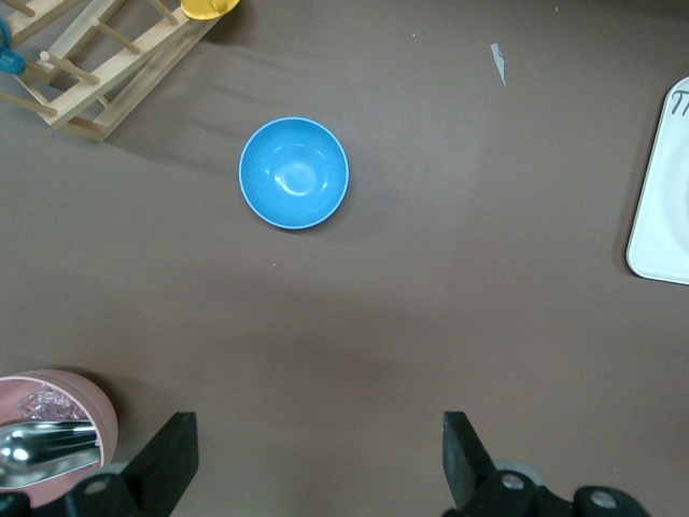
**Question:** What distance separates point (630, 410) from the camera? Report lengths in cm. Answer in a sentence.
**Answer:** The distance from the camera to point (630, 410) is 58.8 cm.

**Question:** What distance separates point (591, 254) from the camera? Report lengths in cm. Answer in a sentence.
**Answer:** The distance from the camera to point (591, 254) is 56.5 cm.

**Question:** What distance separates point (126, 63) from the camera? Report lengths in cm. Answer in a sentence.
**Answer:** The distance from the camera to point (126, 63) is 47.3 cm.

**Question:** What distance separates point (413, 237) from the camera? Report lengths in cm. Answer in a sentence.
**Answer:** The distance from the camera to point (413, 237) is 56.6 cm.

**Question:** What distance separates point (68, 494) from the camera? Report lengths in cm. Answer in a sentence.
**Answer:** The distance from the camera to point (68, 494) is 10.2 cm.

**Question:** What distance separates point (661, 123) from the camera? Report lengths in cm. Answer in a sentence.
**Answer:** The distance from the camera to point (661, 123) is 54.1 cm.

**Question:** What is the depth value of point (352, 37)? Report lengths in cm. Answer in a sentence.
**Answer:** The camera sees point (352, 37) at a depth of 53.6 cm.

